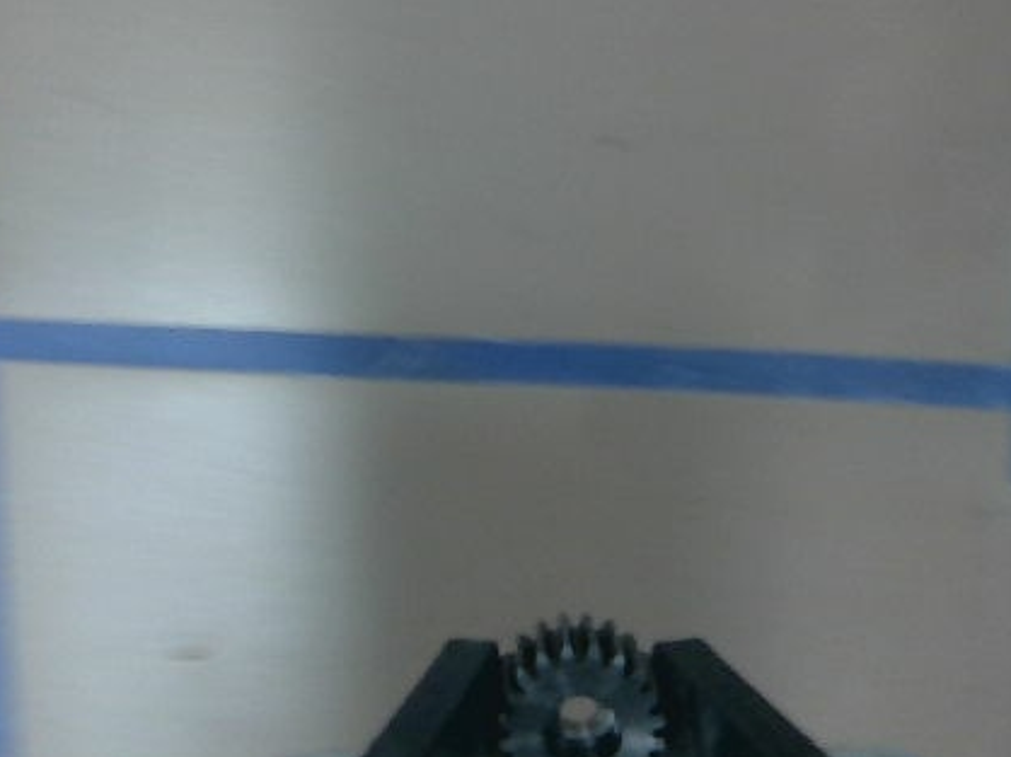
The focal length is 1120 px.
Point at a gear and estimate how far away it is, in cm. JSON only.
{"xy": [584, 721], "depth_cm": 13.7}
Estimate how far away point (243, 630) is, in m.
0.269
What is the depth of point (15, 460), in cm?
26.8
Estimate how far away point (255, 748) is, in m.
0.273
